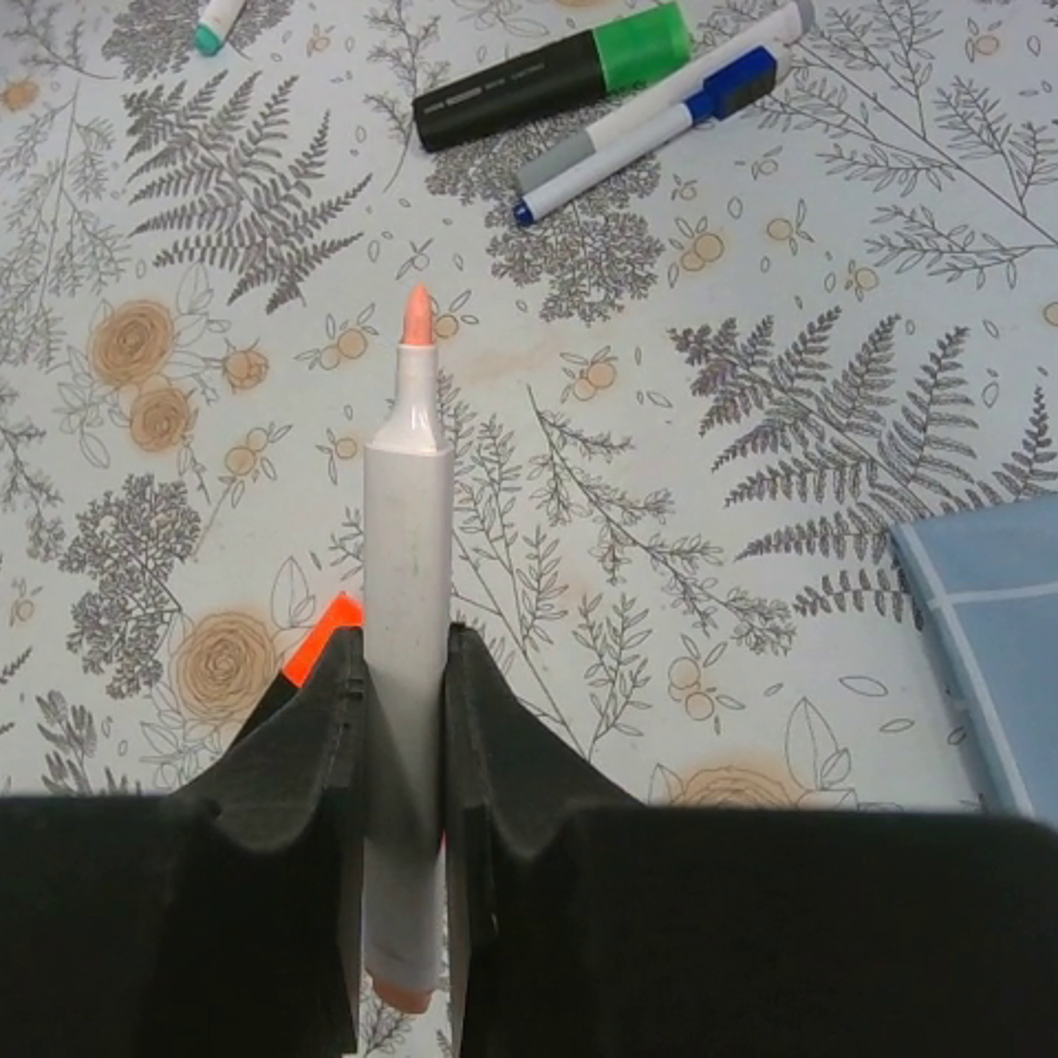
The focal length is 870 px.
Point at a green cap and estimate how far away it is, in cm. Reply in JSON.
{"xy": [646, 45], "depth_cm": 31.5}
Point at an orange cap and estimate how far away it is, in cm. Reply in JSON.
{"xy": [347, 607], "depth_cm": 28.3}
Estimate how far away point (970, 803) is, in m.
0.230
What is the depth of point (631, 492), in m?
0.282
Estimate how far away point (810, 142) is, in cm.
30.3
